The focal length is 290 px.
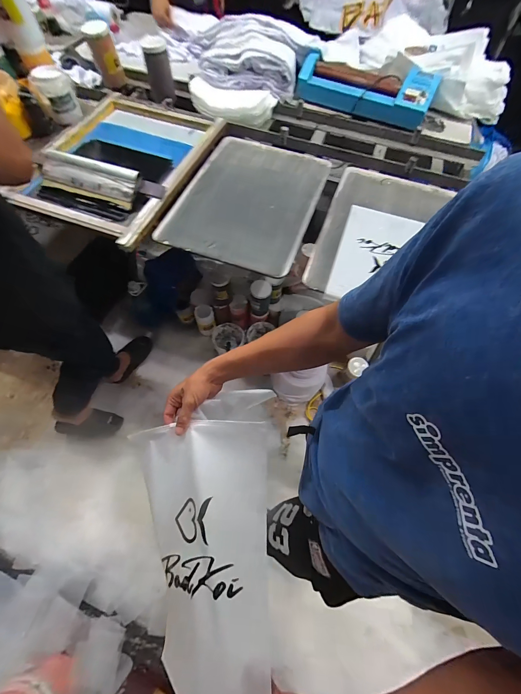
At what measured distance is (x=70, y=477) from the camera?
47.56 inches

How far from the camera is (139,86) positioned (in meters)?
1.251

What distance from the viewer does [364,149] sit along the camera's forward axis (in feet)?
3.572

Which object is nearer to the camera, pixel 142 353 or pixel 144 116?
pixel 144 116

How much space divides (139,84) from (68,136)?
0.475 metres

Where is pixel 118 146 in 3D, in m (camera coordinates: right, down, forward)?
(-0.502, -0.711, 1.041)

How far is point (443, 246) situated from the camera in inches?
9.91

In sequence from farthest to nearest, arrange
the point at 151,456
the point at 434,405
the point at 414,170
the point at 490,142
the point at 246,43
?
the point at 490,142
the point at 246,43
the point at 414,170
the point at 151,456
the point at 434,405

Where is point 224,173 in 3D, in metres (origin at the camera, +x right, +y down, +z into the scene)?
(-0.120, -0.572, 0.972)

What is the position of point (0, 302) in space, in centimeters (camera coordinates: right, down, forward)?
(-59.6, -10.1, 67.3)

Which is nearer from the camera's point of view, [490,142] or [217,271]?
[217,271]

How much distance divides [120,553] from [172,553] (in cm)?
86.0

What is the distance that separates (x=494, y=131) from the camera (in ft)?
5.346

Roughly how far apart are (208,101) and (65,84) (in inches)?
19.27

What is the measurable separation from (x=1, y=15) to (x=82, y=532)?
174.7 centimetres

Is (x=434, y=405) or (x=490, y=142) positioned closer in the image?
(x=434, y=405)

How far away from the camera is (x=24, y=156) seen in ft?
1.666

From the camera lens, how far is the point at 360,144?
1.089 metres

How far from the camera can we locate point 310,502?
0.562 m

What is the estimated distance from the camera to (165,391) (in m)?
1.426

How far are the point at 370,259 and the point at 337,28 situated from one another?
181.6 cm

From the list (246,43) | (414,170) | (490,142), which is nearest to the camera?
(414,170)

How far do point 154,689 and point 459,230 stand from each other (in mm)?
1297
